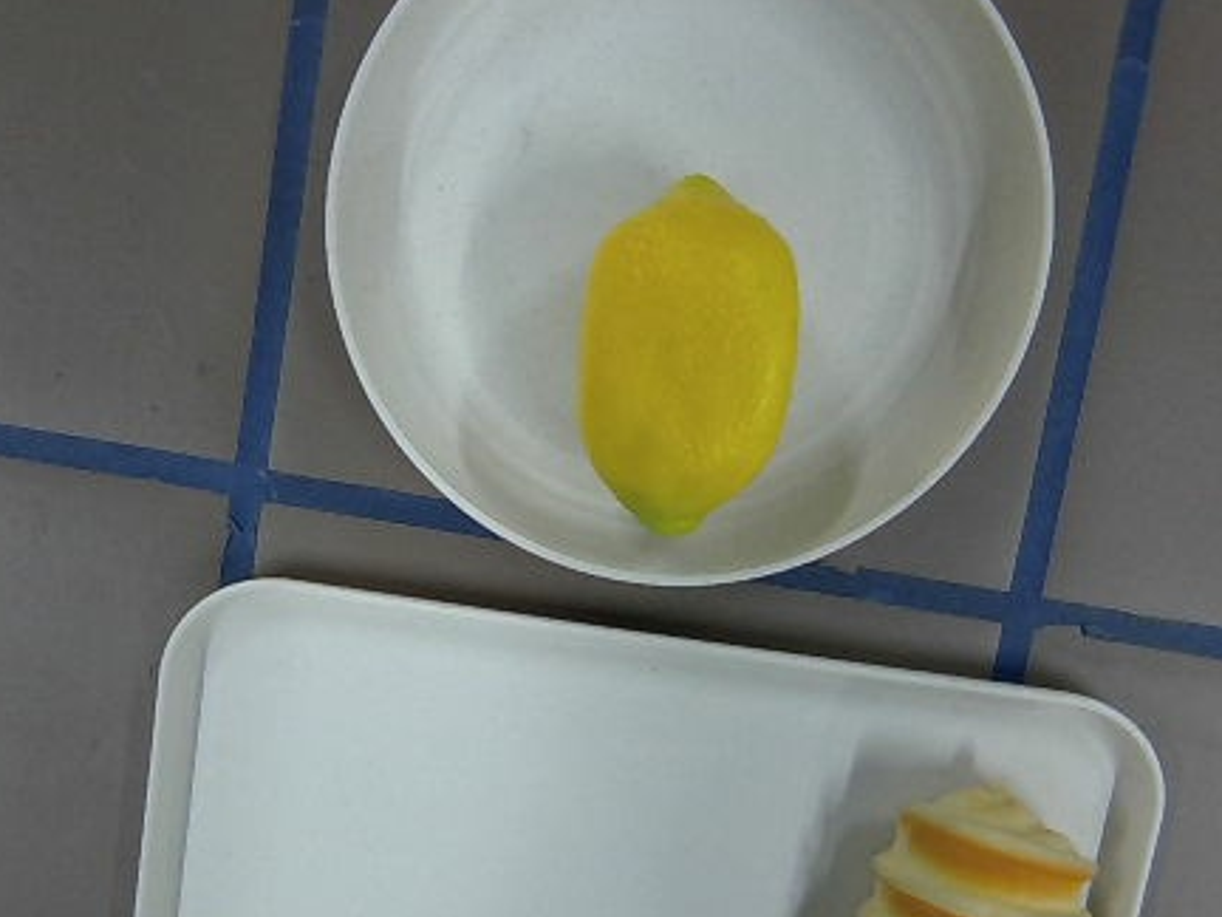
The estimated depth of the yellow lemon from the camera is 33 centimeters.
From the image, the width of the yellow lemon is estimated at 5 centimeters.
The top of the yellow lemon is 6 centimeters above the table.
